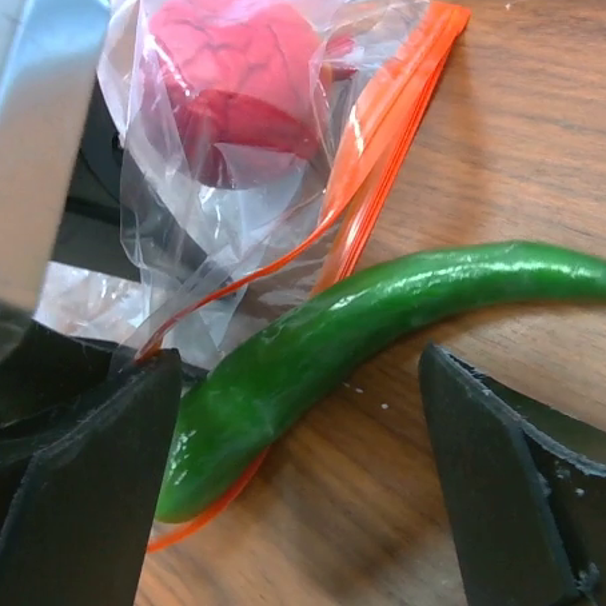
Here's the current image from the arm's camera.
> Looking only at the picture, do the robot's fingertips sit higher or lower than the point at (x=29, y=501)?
Higher.
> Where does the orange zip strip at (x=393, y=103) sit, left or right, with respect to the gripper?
Right.
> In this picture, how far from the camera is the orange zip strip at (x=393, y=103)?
0.17 meters.
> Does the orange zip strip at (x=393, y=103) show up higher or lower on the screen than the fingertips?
Higher.
